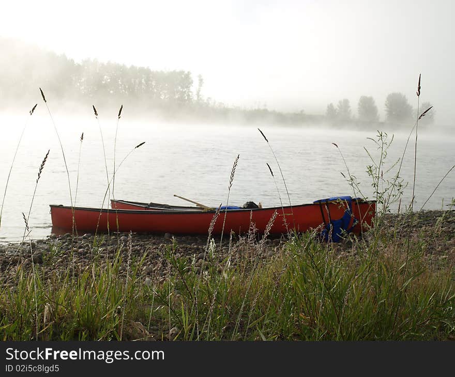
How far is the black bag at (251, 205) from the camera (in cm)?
949.2
